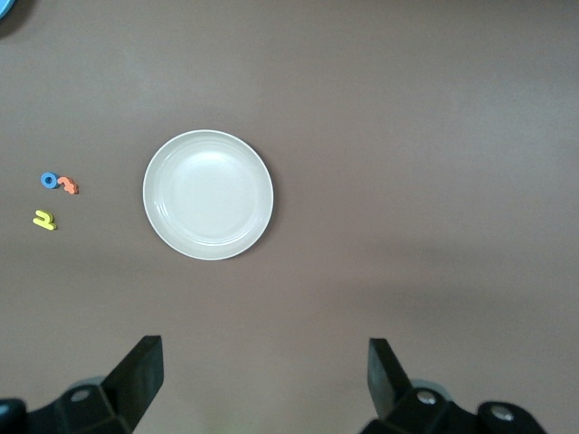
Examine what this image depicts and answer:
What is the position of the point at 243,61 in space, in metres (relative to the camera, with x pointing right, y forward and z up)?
(-0.071, 0.514, 0.231)

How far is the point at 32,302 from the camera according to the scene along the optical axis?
0.597 meters

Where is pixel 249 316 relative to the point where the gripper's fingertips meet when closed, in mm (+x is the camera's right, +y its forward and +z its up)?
(-61, 429, -106)

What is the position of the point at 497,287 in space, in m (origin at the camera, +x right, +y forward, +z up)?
(0.337, 0.571, -0.113)

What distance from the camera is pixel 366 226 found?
557 mm

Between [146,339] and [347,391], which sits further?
[347,391]

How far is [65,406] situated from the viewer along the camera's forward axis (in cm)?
10.1

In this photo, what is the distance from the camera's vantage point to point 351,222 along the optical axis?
1.827ft

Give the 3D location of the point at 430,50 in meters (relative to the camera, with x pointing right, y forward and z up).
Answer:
(0.201, 0.504, 0.244)

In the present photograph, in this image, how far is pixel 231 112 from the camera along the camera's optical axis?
0.528m

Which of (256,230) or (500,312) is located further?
(500,312)

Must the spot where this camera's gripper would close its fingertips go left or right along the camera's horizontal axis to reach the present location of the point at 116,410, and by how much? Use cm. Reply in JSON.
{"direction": "left", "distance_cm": 4.6}

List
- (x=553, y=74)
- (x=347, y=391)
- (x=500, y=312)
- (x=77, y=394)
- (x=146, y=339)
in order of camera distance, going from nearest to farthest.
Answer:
(x=77, y=394) < (x=146, y=339) < (x=553, y=74) < (x=500, y=312) < (x=347, y=391)

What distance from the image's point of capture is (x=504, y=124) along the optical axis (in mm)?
522

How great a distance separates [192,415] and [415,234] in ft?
1.678

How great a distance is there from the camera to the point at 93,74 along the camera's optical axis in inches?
20.57

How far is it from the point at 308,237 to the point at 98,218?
1.128 ft

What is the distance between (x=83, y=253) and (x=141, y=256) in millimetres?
98

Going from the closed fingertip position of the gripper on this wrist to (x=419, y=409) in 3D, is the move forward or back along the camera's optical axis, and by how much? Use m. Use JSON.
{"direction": "back", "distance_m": 0.065}

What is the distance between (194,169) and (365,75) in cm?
29.4

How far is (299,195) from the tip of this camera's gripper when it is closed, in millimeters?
399

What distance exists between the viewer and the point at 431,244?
1.838 feet

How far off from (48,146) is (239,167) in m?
0.305

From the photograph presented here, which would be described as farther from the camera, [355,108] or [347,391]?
[347,391]

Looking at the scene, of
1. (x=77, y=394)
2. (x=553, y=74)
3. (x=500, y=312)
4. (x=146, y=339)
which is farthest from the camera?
(x=500, y=312)

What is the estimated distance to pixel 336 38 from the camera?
0.504m

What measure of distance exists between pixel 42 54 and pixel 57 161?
6.21 inches
